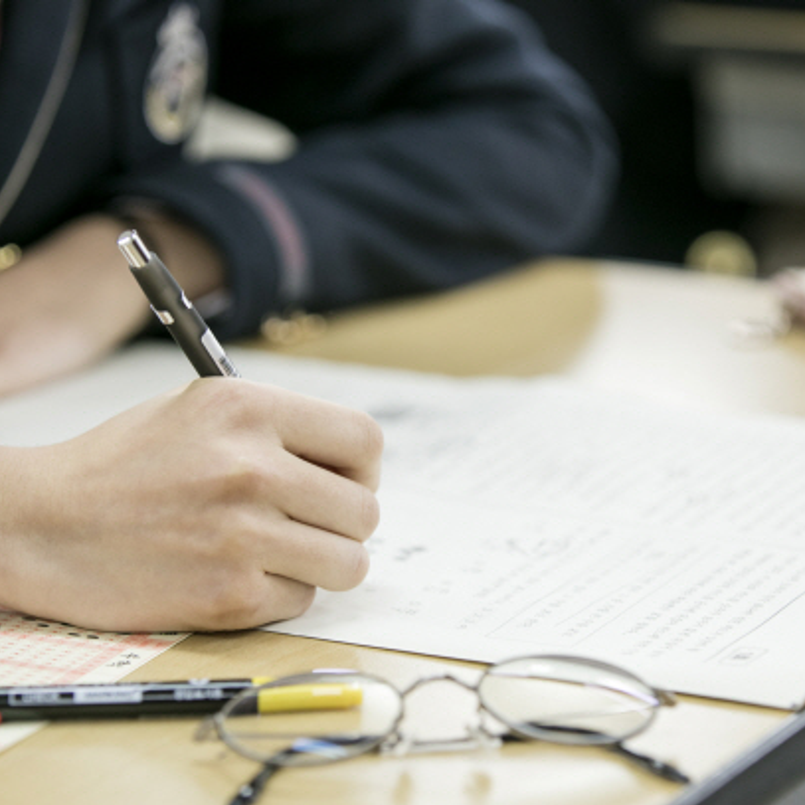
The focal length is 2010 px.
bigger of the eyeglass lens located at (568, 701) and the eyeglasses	eyeglasses
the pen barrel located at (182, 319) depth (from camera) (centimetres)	59.3
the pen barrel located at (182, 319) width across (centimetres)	1.0
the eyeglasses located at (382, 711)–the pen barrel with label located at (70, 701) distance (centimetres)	8.3
